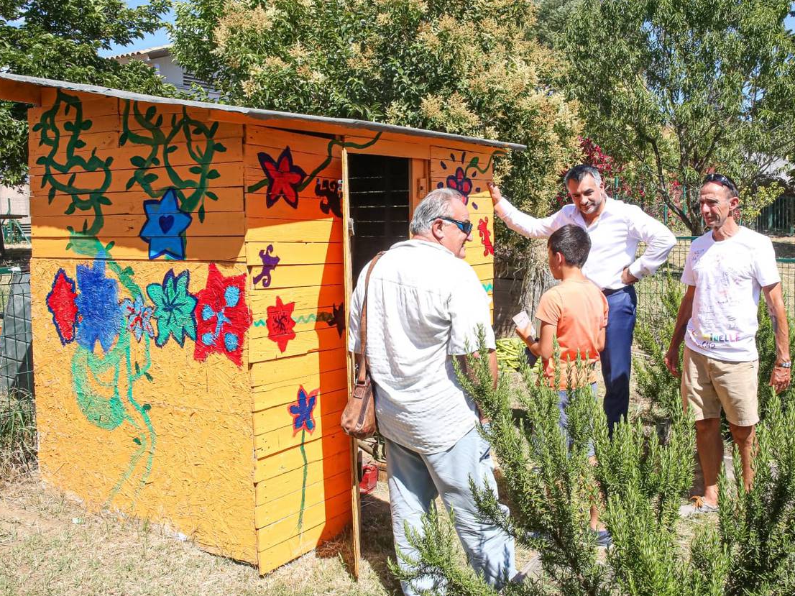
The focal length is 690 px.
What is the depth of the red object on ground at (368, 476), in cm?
502.3
